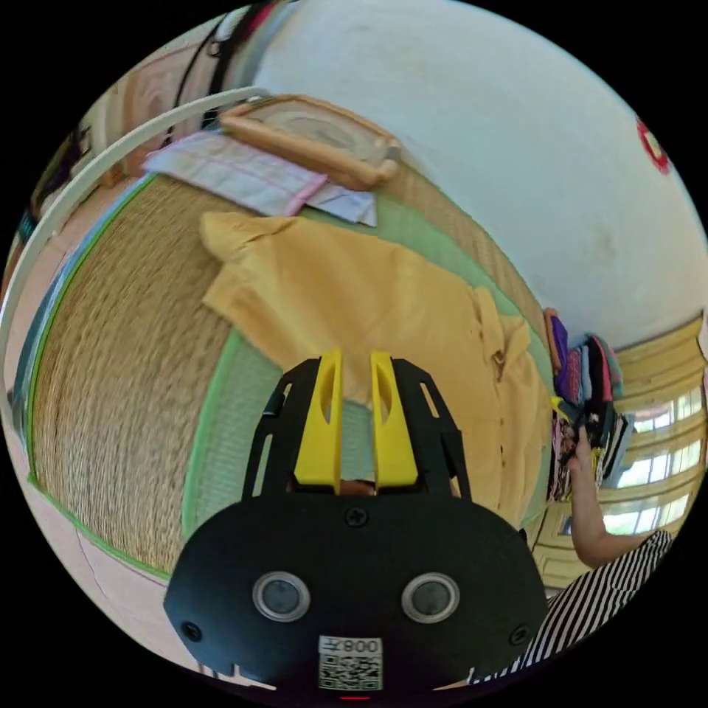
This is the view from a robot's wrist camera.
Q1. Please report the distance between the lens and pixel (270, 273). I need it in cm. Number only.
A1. 26

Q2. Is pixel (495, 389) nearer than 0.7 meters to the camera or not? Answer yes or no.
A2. yes

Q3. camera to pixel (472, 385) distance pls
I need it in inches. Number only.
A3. 16

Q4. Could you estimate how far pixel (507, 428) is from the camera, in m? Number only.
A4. 0.48

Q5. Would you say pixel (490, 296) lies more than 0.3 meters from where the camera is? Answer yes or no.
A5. yes

